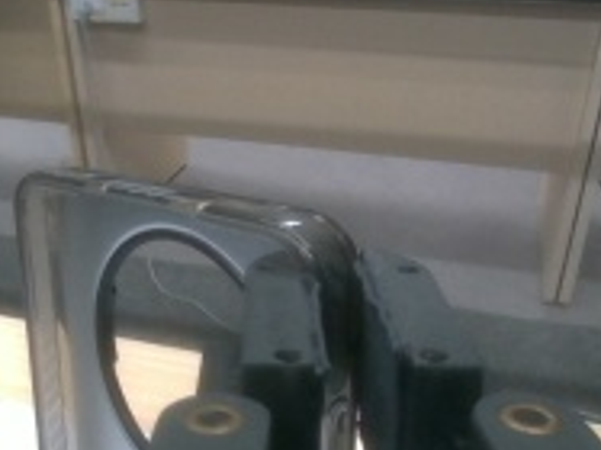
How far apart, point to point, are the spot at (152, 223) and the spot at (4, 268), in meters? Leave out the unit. 1.795
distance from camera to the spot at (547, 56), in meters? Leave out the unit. 1.466
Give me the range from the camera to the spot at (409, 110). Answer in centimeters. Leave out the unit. 158.8
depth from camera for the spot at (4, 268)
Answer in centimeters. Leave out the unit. 177.4
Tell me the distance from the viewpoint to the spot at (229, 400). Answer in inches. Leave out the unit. 2.9
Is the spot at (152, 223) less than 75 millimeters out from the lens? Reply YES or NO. NO
